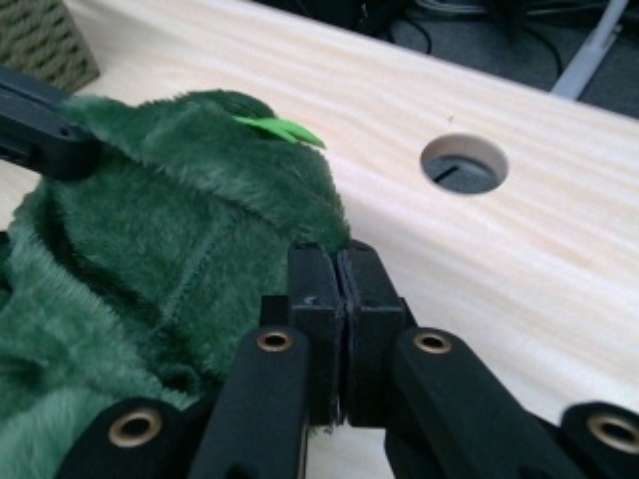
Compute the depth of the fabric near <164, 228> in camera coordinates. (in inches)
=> 5.7 inches.
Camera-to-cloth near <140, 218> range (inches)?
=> 5.8 inches.
